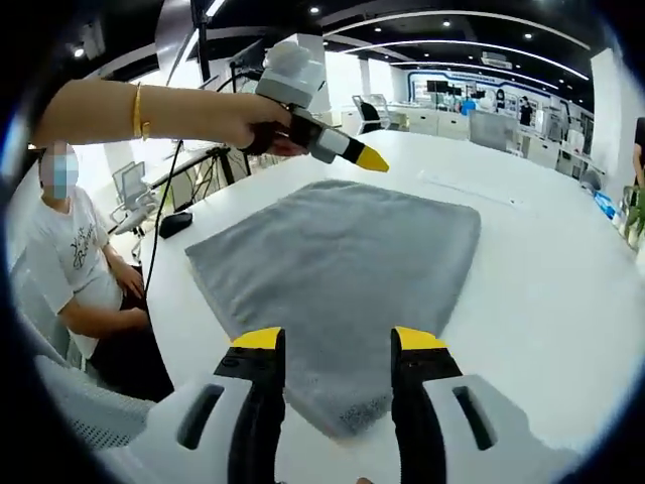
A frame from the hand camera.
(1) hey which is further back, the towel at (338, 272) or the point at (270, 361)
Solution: Looks like the towel at (338, 272).
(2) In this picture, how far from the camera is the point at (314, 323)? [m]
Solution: I'd estimate 0.197 m.
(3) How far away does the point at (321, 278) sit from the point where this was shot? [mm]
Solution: Its depth is about 246 mm.
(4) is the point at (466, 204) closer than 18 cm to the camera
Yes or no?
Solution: no
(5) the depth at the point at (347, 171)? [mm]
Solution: It's about 533 mm away.
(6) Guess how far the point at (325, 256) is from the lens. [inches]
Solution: It's about 10.9 in away.
